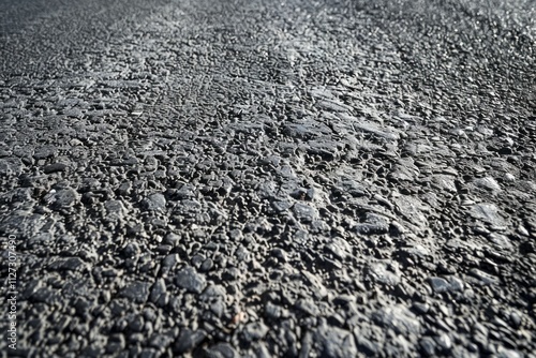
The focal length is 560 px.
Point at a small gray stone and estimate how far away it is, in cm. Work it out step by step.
Pixel: (398, 319)
Opposite edges: (374, 312), (419, 327)
Apparent span = sqrt((419 - 374)**2 + (327 - 312)**2) = 47 px
Real span ~ 1.5 cm
Distance from the camera = focal length * real span / apparent span = 560 * 1.5 / 47 = 17.9 cm
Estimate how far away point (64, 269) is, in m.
0.191
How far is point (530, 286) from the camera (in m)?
0.189
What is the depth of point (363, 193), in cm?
22.8
